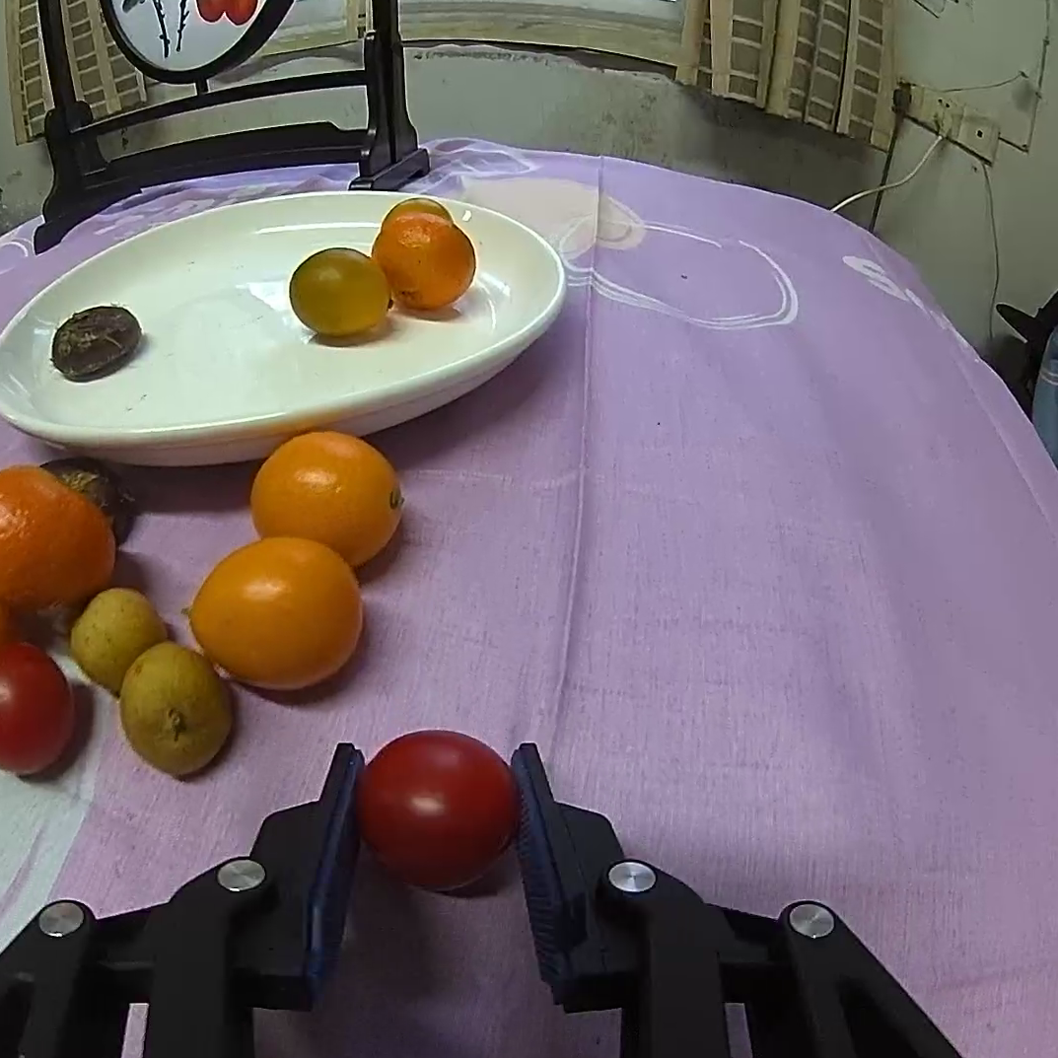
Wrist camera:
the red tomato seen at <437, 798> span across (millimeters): 29
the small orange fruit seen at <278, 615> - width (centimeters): 4
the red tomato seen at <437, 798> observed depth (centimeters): 10
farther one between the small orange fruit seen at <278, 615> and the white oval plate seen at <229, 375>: white oval plate
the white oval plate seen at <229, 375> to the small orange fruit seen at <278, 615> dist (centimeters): 14
